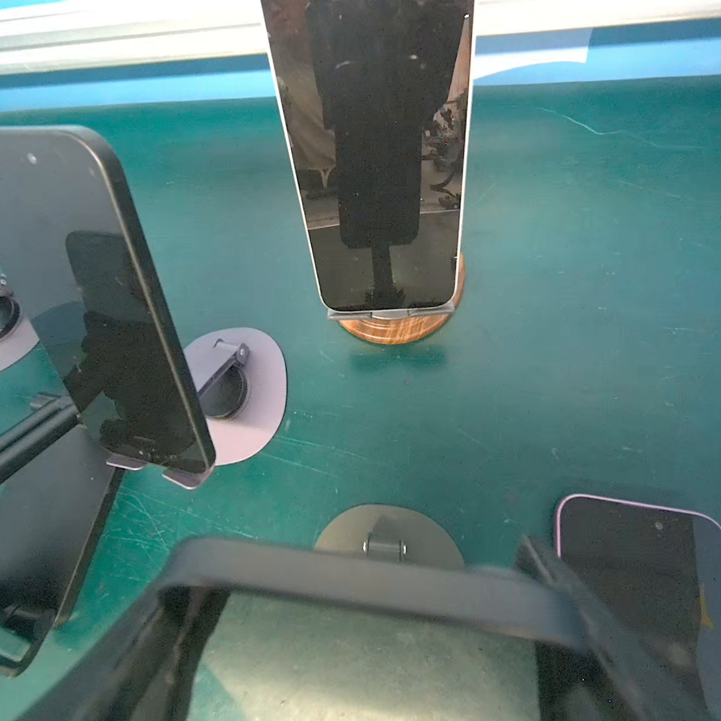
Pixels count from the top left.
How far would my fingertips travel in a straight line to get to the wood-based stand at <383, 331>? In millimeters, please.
approx 163 mm

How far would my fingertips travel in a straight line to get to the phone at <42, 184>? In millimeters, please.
approx 143 mm

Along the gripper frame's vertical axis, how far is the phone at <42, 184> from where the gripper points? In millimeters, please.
up 68 mm

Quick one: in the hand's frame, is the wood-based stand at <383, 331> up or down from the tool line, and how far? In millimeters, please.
down 24 mm

